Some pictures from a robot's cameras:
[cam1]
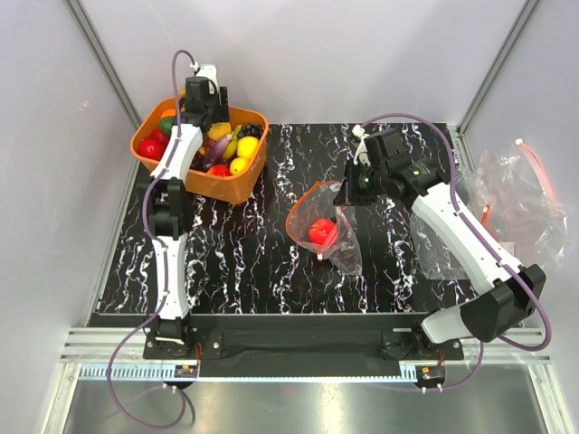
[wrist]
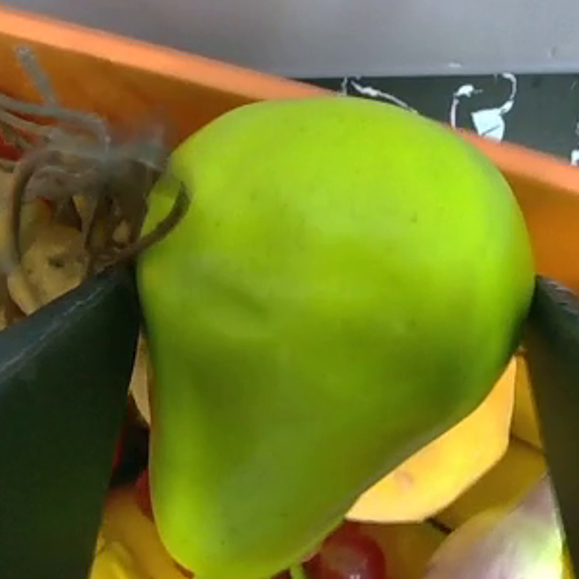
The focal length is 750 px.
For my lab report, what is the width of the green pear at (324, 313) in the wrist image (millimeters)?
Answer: 63 mm.
